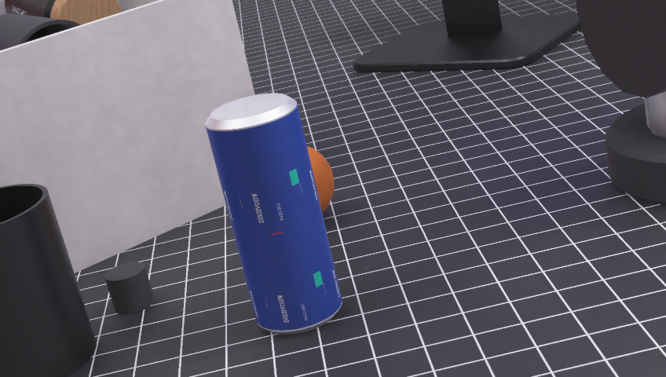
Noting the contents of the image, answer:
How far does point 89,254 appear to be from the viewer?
0.795 meters

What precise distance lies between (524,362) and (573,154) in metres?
0.295

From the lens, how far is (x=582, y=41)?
1099 millimetres

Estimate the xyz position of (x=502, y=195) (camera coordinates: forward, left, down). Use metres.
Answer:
(0.759, -0.120, 0.005)

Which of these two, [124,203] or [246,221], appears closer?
[246,221]

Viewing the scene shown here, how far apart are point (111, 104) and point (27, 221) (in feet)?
0.643

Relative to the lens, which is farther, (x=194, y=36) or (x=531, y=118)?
(x=531, y=118)

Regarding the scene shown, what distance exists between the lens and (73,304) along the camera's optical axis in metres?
0.641

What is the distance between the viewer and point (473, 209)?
746 millimetres

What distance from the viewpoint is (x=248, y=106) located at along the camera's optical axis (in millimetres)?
602

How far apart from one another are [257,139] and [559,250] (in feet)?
0.676

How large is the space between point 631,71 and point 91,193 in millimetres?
391

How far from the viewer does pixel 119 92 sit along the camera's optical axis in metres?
0.789

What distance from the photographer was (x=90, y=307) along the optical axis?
725mm

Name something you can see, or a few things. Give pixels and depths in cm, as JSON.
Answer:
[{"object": "monitor", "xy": [470, 41], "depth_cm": 115.5}, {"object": "can", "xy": [275, 212], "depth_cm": 59.6}]

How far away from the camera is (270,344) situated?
0.621m

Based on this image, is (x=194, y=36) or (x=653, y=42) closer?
(x=653, y=42)

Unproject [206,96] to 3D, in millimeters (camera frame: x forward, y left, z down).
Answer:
(834, 99, -71)
